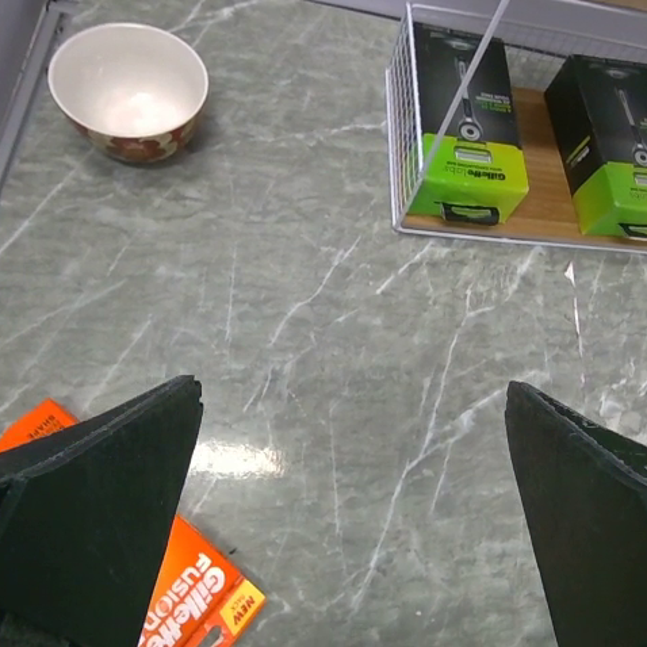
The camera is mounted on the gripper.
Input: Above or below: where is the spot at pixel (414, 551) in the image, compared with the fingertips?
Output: Below.
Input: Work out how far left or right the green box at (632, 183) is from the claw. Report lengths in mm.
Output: Right by 241 millimeters.
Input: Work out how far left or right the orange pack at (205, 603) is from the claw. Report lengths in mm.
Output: Left by 100 millimeters.
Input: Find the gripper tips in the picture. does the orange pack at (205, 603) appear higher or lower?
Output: Lower.
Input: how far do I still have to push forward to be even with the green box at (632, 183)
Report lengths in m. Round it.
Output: 0.33 meters.
